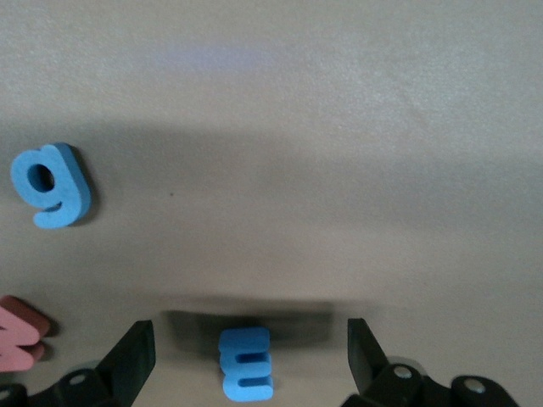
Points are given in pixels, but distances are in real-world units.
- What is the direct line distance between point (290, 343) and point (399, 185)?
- 3.6 inches
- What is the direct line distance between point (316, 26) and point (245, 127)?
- 1.9 inches
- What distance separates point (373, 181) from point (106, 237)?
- 4.7 inches
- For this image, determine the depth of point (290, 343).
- 6.3 inches
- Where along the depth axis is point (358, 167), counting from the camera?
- 5.6 inches
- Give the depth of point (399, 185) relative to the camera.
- 5.7 inches
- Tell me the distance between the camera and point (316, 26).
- 5.0 inches
